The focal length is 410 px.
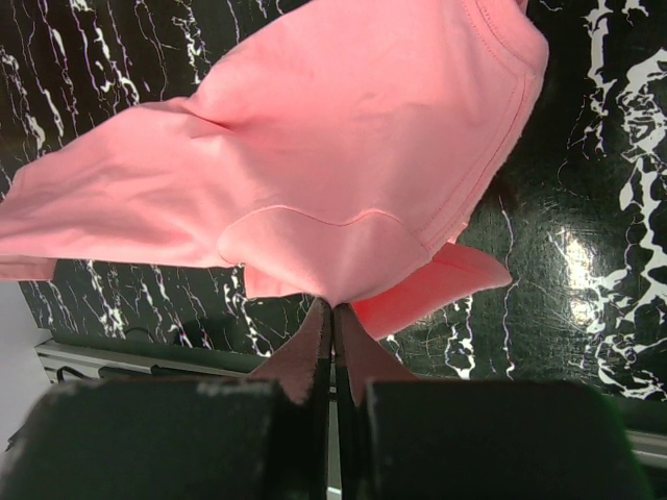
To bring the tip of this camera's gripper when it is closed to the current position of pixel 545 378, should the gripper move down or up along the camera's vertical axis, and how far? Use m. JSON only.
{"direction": "down", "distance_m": 0.072}

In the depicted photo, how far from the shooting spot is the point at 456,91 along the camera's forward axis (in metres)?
0.210

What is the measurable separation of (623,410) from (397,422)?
1.081 feet

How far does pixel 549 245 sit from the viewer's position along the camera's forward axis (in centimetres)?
26.6

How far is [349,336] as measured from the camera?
104 mm

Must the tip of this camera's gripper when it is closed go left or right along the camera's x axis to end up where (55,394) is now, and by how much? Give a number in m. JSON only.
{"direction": "left", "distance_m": 0.022}

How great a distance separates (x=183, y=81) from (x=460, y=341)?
0.328 metres

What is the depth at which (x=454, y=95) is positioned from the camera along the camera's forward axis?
21.0 cm

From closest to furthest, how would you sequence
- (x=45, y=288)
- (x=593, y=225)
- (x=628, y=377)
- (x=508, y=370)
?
(x=593, y=225), (x=628, y=377), (x=508, y=370), (x=45, y=288)

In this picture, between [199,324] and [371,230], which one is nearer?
[371,230]

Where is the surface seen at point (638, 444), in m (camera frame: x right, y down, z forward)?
(0.210, 0.133, 0.283)

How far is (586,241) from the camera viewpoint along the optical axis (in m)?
0.255

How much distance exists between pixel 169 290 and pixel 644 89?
18.44 inches

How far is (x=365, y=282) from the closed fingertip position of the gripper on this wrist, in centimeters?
1.5

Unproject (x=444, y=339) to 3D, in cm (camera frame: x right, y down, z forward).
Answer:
(8.6, 6.8, 32.8)

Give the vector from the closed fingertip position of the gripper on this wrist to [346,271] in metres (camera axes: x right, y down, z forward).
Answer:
(0.005, -0.013, 0.005)

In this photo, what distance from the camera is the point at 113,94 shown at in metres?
0.414

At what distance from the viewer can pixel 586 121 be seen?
0.234m

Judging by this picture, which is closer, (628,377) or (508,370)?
(628,377)

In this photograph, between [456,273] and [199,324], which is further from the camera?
[199,324]

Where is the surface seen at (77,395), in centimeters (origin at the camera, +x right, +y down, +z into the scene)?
(-2.2, 1.2, 3.4)

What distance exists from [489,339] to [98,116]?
0.448 meters

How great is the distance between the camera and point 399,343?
35.0 centimetres

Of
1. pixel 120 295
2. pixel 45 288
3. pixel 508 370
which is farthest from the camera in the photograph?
pixel 45 288

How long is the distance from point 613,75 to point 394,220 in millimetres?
159

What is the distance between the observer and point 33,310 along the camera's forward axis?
0.684m

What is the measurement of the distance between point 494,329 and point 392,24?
0.219m
